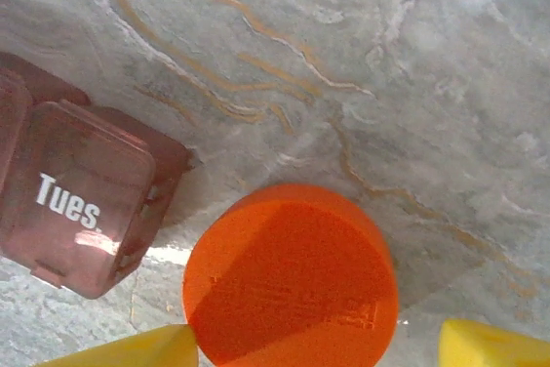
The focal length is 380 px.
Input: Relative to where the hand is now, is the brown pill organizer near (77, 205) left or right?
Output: Left.
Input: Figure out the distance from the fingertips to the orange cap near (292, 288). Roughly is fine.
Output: 0.02 m.
